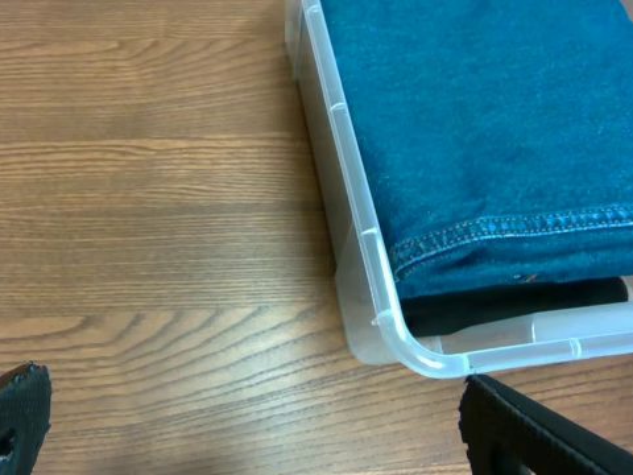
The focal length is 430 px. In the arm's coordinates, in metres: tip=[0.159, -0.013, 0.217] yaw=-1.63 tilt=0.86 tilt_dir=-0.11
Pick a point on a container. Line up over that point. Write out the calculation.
Container: pixel (619, 329)
Where the gripper would land: (232, 411)
Offset right in the picture ≈ 0.210 m
Offset up in the picture ≈ 0.041 m
Picture right, in the arm's axes = (cos(yaw), sin(yaw)) = (cos(-1.63), sin(-1.63)) = (-0.059, -0.998)
Picture up, in the arm's axes = (-sin(yaw), cos(yaw)) = (0.998, -0.059)
Move = offset right × picture right + offset up × picture up = 0.210 × (-0.059, -0.998) + 0.041 × (0.998, -0.059) = (0.029, -0.212) m
Target = tip + move = (0.159, -0.013) + (0.029, -0.212) = (0.188, -0.225) m
Distance to move = √(0.029² + (-0.212)²) = 0.214 m
Lined up already (within 0.02 m)? 0.214 ≥ 0.02, so no
